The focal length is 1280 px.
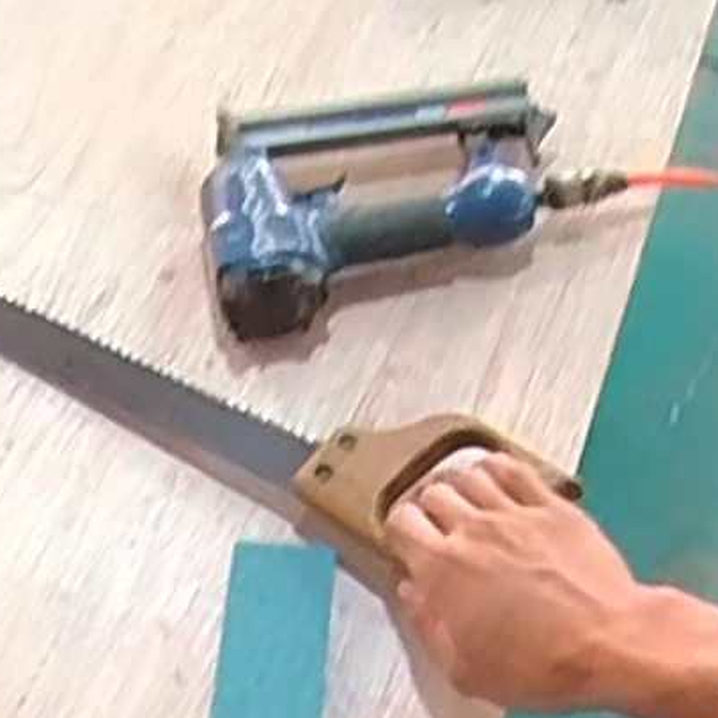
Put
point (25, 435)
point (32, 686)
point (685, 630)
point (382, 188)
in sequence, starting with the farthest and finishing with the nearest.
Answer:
point (382, 188)
point (25, 435)
point (32, 686)
point (685, 630)

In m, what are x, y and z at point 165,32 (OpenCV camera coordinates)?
(-0.136, -0.230, 0.899)

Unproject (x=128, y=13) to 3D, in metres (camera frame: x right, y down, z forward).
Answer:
(-0.164, -0.246, 0.907)

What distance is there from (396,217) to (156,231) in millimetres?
152

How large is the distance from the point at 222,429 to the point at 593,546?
0.699 feet

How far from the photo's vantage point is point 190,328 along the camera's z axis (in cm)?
73.5

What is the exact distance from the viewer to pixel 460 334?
72.9 cm

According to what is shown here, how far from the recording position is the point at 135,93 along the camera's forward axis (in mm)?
858

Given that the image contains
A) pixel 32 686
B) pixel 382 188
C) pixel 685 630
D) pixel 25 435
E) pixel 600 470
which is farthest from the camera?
pixel 600 470

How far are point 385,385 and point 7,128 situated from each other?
0.308m

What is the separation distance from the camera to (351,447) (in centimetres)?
65.6

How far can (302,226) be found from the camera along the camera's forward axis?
0.725 m

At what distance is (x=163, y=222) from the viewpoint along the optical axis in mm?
795

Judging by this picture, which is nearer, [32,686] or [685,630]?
[685,630]

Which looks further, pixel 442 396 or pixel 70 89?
pixel 70 89

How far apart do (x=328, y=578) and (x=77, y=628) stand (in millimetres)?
123

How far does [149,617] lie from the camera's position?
2.074 feet

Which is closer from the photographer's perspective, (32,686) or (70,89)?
(32,686)

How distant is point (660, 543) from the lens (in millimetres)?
1630

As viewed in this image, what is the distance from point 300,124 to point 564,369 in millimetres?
223

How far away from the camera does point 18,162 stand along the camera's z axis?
0.802 meters

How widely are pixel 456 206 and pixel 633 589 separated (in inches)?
10.76

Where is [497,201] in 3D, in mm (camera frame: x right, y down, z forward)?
(82, -93, 751)
